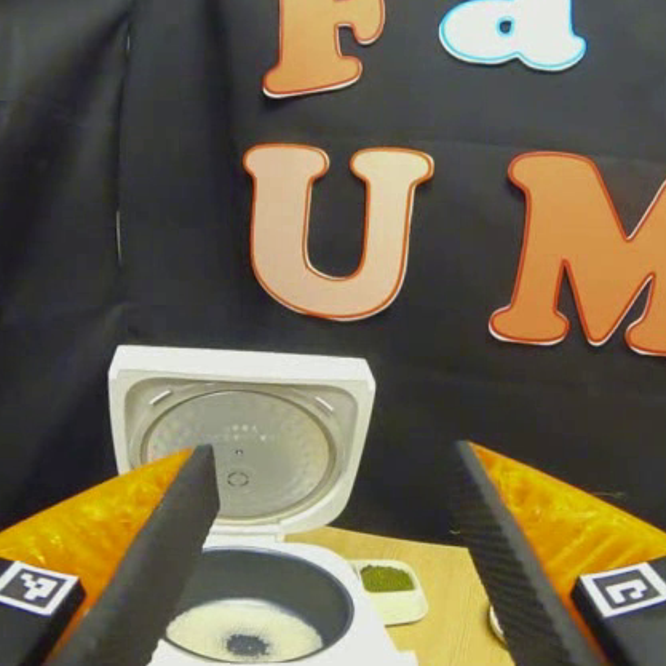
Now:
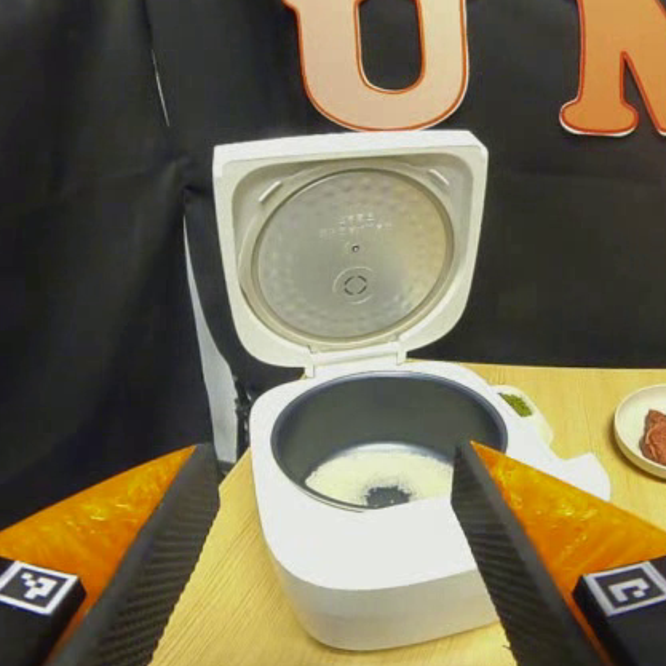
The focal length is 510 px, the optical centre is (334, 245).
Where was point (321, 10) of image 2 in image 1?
[277, 182]
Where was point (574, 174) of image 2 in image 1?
[495, 379]
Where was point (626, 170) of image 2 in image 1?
[550, 376]
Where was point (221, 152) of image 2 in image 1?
[120, 356]
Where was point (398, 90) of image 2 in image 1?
[337, 277]
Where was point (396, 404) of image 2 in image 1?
[264, 573]
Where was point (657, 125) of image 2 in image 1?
[588, 335]
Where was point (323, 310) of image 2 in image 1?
hidden
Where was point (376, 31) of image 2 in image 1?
[324, 213]
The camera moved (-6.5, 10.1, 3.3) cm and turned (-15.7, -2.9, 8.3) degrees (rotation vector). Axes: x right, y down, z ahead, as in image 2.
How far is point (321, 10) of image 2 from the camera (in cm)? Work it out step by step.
Match in image 1: (277, 182)
Lens distortion: too large to triangulate
Depth: about 76.7 cm
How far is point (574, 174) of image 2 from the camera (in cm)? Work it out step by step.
Match in image 1: (495, 379)
Lens distortion: too large to triangulate
Depth: about 68.8 cm
